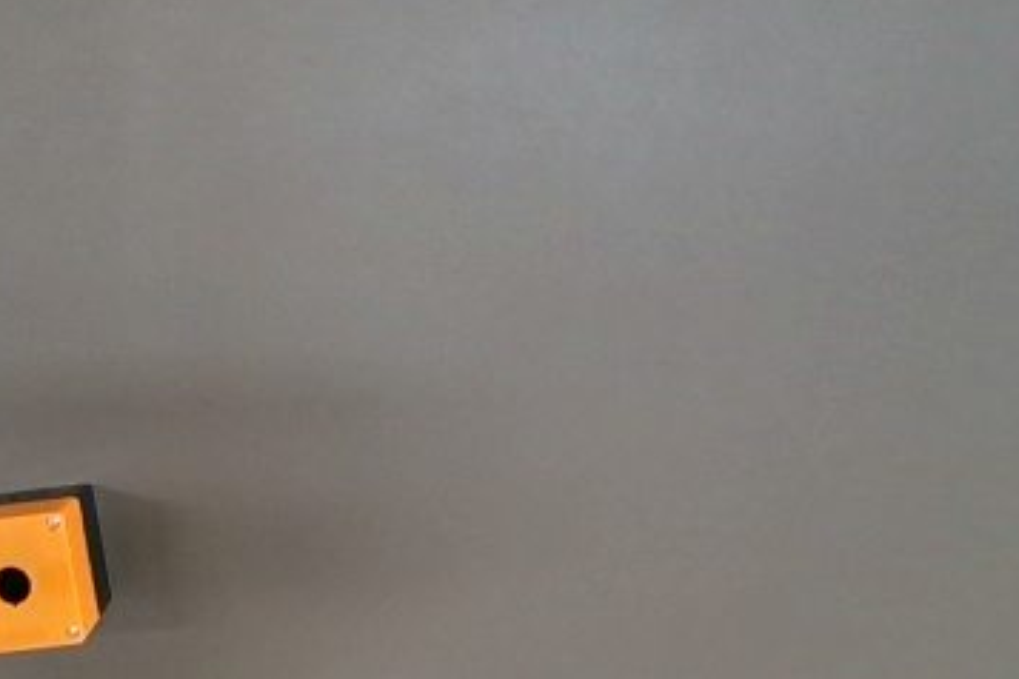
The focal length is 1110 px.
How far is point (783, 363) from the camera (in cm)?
66.0
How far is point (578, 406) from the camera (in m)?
0.67
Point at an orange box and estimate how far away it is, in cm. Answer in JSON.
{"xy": [21, 554], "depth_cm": 61.5}
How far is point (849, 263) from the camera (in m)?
0.65
